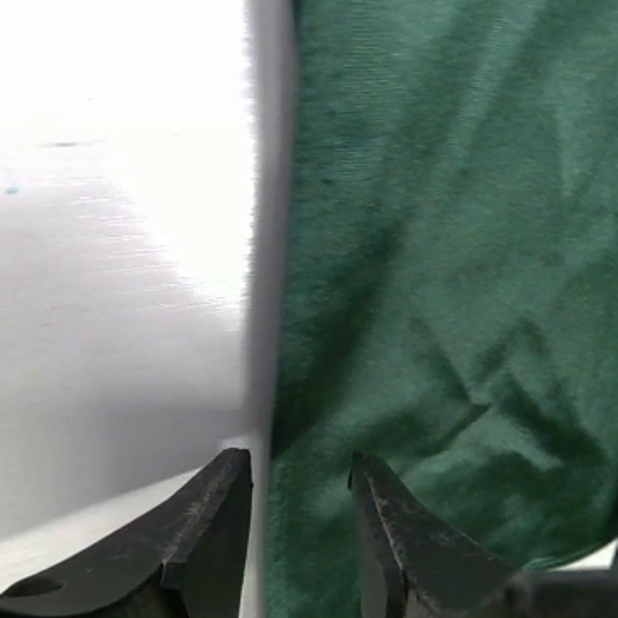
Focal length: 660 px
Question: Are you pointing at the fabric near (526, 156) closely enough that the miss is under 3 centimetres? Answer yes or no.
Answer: no

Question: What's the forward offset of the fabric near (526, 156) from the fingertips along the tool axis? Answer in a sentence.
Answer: Projected onto the approach axis, the distance from the fingertips to the fabric near (526, 156) comes to 59 millimetres.

